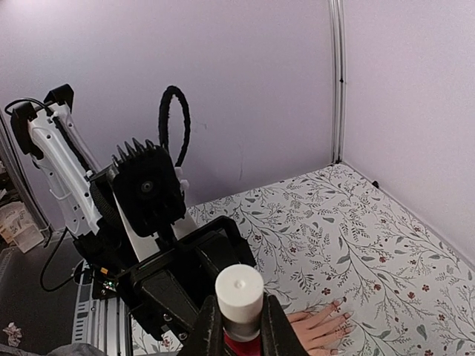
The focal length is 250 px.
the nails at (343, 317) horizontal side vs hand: right
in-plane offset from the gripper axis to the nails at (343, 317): right 18 centimetres and down 28 centimetres
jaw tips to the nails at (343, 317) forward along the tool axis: 16 centimetres
